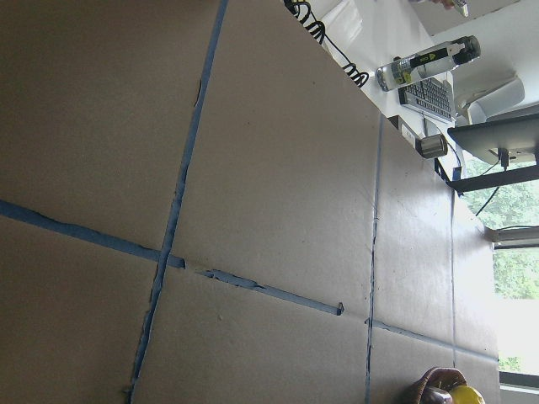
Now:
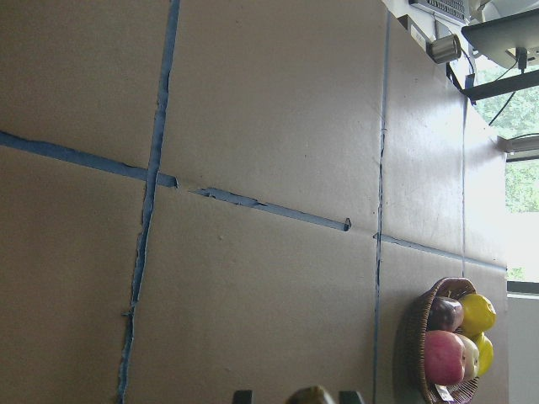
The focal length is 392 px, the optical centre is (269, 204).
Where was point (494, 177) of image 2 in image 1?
[482, 266]
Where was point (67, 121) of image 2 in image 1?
[97, 207]
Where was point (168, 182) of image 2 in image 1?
[177, 263]
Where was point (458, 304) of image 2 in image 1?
[449, 396]
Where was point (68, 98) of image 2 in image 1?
[100, 187]
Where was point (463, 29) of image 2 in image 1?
[449, 129]
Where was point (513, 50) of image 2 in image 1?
[495, 149]
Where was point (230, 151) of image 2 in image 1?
[235, 236]
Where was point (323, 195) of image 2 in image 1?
[318, 280]
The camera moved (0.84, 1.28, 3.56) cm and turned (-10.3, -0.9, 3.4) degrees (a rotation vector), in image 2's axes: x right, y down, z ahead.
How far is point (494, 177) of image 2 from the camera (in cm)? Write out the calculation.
Match in image 1: (482, 266)
Lens distortion: small
Without the rotation = (482, 266) rotated by (10.3, 0.9, -3.4) degrees = (489, 182)
Disparity in x = 489 - 494 = -5 px, too small to triangulate
Estimated depth ≈ 113.2 cm
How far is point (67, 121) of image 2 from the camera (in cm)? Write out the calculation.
Match in image 1: (97, 207)
Lens distortion: small
Without the rotation = (97, 207) rotated by (10.3, 0.9, -3.4) degrees = (101, 146)
Disparity in x = 101 - 67 = 34 px
Pixels from centre = 101 - 269 = -168 px
Depth = (focal length * move right - pixels from centre * move ahead) / disparity = (392 * 0.84 - (-168) * 3.56) / 34 = (329.28 - (-598.08)) / 34 = 927.36 / 34 = 27.3 cm
